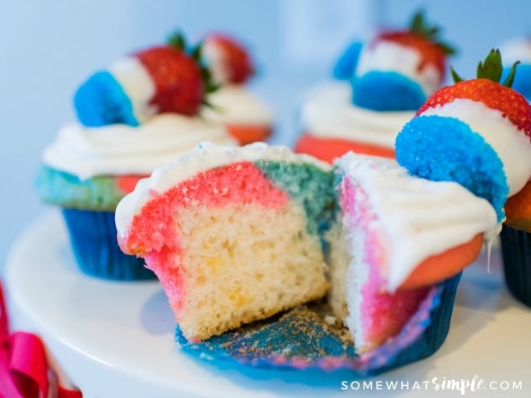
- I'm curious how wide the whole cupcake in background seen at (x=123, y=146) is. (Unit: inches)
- Roughly 3.1 in
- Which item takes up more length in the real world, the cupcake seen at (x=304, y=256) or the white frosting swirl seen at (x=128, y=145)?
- The cupcake
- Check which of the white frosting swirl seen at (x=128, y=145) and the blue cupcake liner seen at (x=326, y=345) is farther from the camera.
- The white frosting swirl
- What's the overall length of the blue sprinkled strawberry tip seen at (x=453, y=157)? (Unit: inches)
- Roughly 1.3 in
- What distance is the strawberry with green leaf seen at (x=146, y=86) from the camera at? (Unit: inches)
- Roughly 12.8 in
